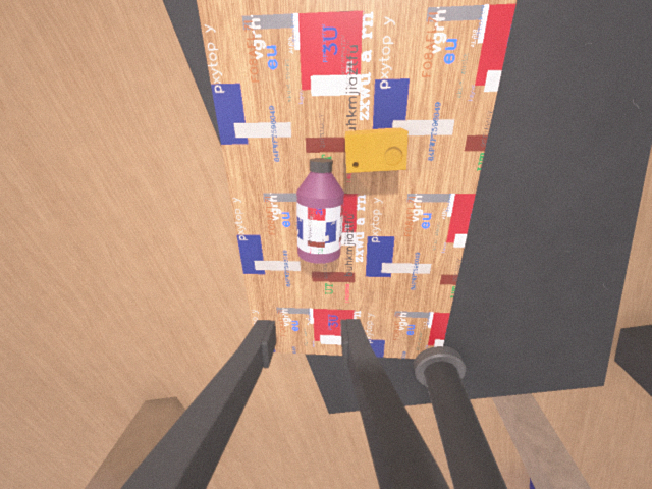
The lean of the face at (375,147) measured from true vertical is 90 deg.
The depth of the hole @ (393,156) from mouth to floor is 0.4 centimetres.
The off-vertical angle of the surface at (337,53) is 90 deg.
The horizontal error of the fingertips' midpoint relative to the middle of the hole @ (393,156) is 7.8 centimetres.
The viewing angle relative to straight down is 26 deg.
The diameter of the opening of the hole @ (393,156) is 2.1 centimetres.
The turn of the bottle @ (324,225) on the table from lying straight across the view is 88 deg.
